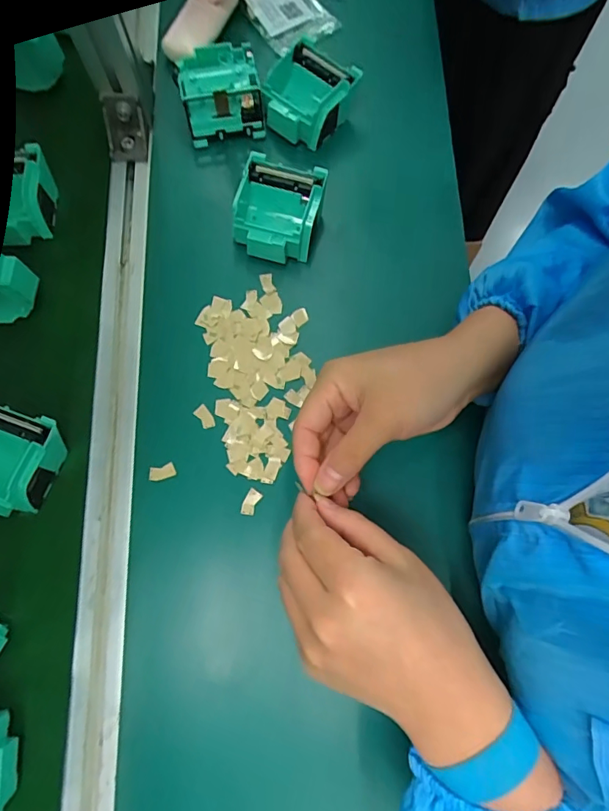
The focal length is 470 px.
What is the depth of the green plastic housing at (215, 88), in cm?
44.4
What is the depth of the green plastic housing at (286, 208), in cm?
42.1
